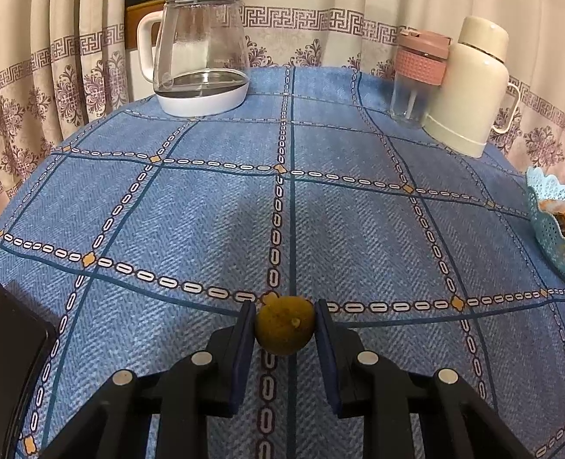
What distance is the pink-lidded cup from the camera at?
About 324 mm
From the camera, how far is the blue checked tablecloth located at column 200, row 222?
About 184 mm
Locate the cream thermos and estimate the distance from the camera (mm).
column 469, row 87, 296 mm
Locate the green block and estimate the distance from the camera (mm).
Not found
